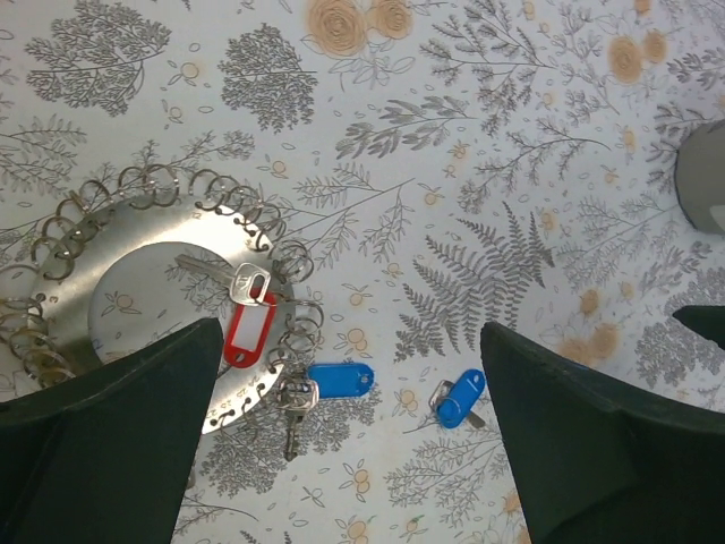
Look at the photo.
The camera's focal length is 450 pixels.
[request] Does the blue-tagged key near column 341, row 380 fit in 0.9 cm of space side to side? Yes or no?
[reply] no
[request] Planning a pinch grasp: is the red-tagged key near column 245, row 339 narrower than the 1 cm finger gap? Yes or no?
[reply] no
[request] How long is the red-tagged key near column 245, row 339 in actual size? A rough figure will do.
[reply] 4 cm.
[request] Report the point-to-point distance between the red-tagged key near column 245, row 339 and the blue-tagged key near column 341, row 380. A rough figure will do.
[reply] About 7 cm.
